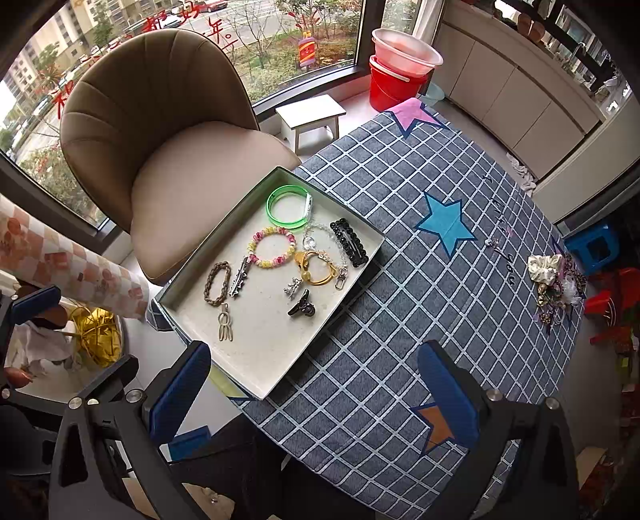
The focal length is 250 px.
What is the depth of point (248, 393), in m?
0.317
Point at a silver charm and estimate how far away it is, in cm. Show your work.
Position in the image: (241, 277)
Endpoints: (232, 296), (248, 259)
Apparent size = sqrt((248 - 232)^2 + (296 - 259)^2) = 40 px
True size: about 6.1 cm
Depth = focal length * true size / apparent size = 250 * 6.1 / 40 = 38.1 cm
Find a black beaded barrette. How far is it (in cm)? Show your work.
Position in the image: (345, 235)
Endpoints: (337, 220), (363, 264)
Apparent size = sqrt((363 - 337)^2 + (264 - 220)^2) = 51 px
True size: about 8.1 cm
Depth = focal length * true size / apparent size = 250 * 8.1 / 51 = 39.7 cm
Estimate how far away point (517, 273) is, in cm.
37.7
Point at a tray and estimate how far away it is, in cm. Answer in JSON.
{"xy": [270, 340], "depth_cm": 33.8}
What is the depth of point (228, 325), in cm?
33.7
